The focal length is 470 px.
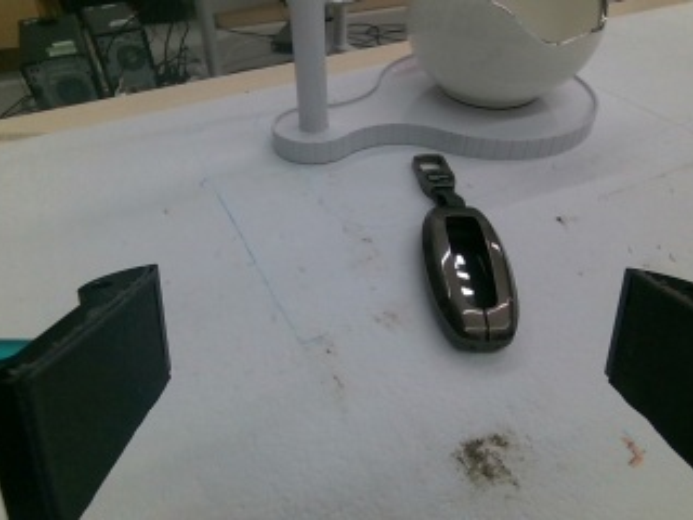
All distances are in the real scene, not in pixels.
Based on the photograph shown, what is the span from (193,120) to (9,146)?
12.9 centimetres

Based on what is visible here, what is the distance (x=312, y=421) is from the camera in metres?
0.184

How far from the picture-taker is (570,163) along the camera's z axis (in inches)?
12.51

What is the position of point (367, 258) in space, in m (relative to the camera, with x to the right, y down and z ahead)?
(0.011, -0.001, 0.249)

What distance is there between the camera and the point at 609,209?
283mm

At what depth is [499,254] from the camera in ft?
0.753

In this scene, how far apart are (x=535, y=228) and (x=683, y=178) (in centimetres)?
12.2

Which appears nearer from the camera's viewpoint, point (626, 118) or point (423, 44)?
point (423, 44)

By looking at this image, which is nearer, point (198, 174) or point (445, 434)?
point (445, 434)

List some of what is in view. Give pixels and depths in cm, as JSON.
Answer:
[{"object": "key fob", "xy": [468, 278], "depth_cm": 22.0}]

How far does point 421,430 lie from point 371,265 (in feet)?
0.300

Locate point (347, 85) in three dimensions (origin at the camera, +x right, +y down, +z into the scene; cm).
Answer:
(0.1, -14.0, 37.7)

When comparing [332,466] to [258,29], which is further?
[258,29]

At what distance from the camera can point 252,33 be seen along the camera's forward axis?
8.537ft

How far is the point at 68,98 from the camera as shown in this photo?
4.214 ft

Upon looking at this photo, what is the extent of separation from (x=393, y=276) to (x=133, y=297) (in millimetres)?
170

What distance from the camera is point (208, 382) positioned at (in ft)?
0.640

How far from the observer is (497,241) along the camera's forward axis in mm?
236
